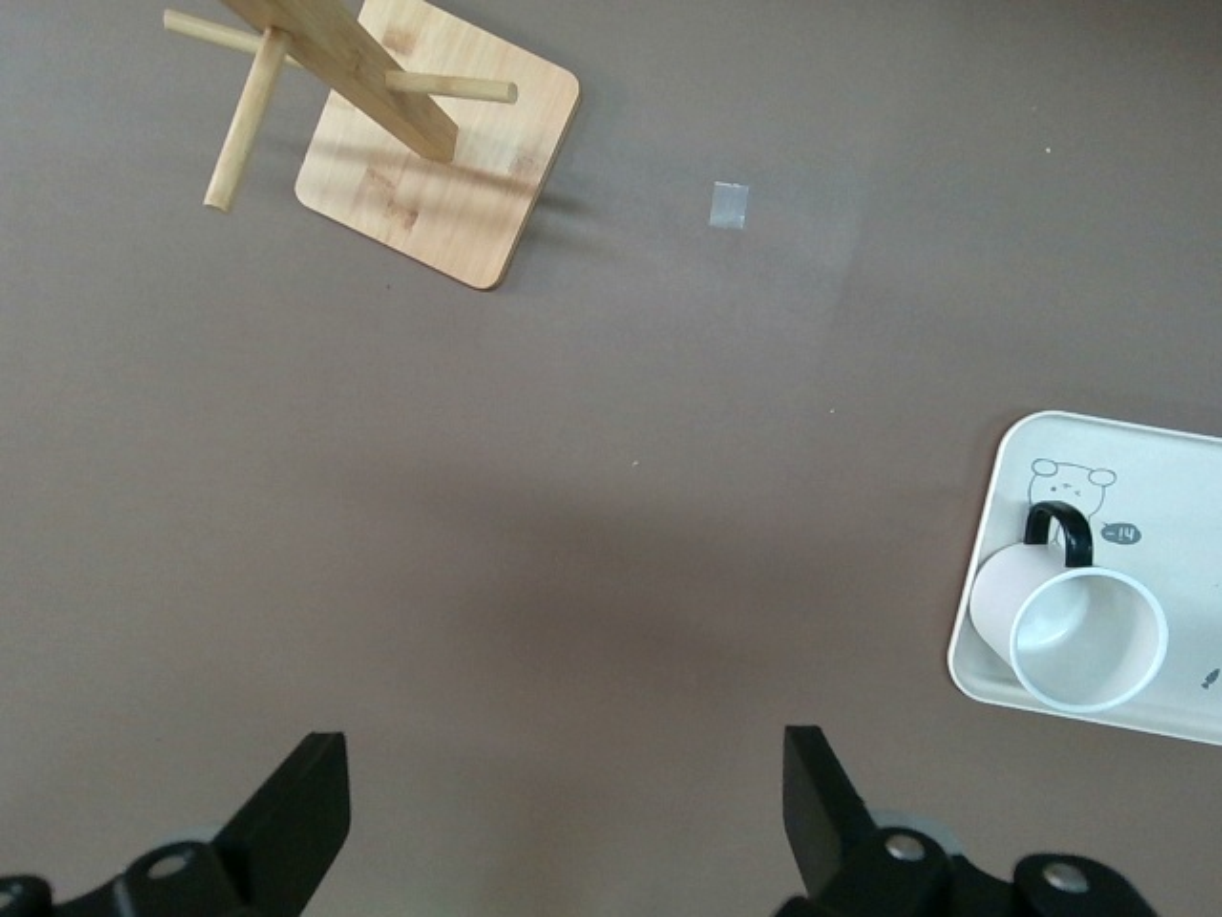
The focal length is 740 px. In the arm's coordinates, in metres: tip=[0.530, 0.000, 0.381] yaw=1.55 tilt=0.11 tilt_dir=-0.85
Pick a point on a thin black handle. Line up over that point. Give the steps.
Thin black handle: at (1079, 545)
Where the gripper would land: (647, 465)
Gap right in the picture ≈ 0.272 m
Gap up in the picture ≈ -0.039 m
Picture right, in the arm's axes = (cos(yaw), sin(yaw)) = (cos(1.55), sin(1.55)) = (0.021, 1.000)
Picture up, in the arm's axes = (-sin(yaw), cos(yaw)) = (-1.000, 0.021)
Move = gap right × picture right + gap up × picture up = 0.272 × (0.021, 1.000) + (-0.039) × (-1.000, 0.021) = (0.045, 0.271) m
Goal = tip + move = (0.530, 0.000) + (0.045, 0.271) = (0.575, 0.271) m
Distance to move = √(0.045² + 0.271²) = 0.275 m
Already lined up (within 0.02 m)? 0.275 ≥ 0.02, so no
